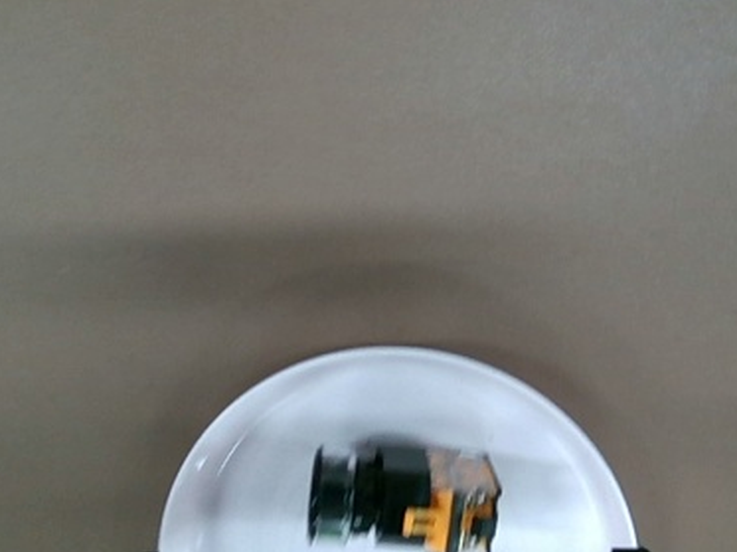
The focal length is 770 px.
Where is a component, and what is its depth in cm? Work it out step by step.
Location: (419, 495)
Opposite edges: (312, 486), (496, 511)
Apparent span = sqrt((496 - 312)^2 + (511 - 486)^2) = 186 px
Real span ≈ 6.5 cm
Distance = focal length * real span / apparent span = 770 * 6.5 / 186 = 26.9 cm
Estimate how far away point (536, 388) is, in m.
0.295
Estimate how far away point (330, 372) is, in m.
0.289
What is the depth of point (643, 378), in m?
0.292
